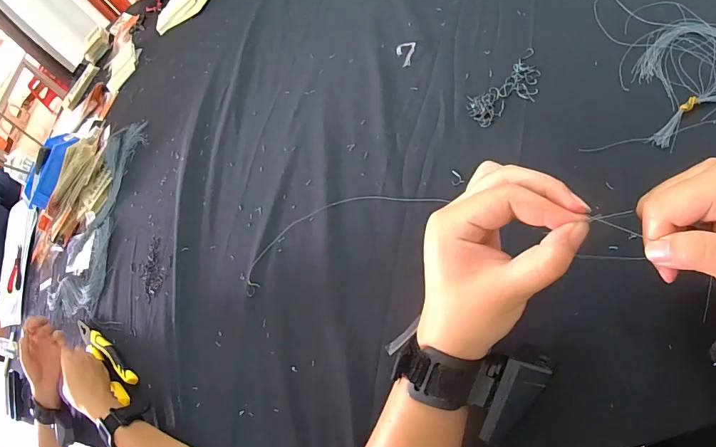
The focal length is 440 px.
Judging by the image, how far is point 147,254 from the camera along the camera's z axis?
563mm

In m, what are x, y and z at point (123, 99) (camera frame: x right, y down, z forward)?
(-0.525, -0.251, 0.818)

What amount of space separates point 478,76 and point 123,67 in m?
0.845

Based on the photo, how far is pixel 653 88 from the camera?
32.1 cm

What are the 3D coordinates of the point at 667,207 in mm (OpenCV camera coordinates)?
(157, -7, 183)

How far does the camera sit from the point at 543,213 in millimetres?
216

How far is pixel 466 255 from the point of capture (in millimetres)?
233

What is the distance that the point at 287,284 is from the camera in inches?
16.72

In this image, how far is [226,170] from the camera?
53.7 centimetres

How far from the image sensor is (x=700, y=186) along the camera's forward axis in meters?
0.171

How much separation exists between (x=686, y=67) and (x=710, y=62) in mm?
30

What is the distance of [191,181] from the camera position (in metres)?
0.565

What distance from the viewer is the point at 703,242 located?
160 millimetres

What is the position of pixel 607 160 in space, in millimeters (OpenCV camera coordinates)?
(209, -54, 323)
